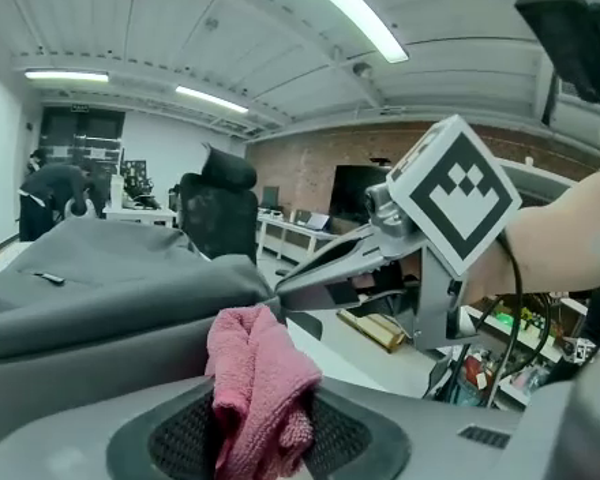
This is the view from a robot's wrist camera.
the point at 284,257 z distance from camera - 3.998 m.
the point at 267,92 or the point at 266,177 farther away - The point at 266,177.
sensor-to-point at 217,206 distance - 0.809 m.
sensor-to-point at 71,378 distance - 0.056 m.
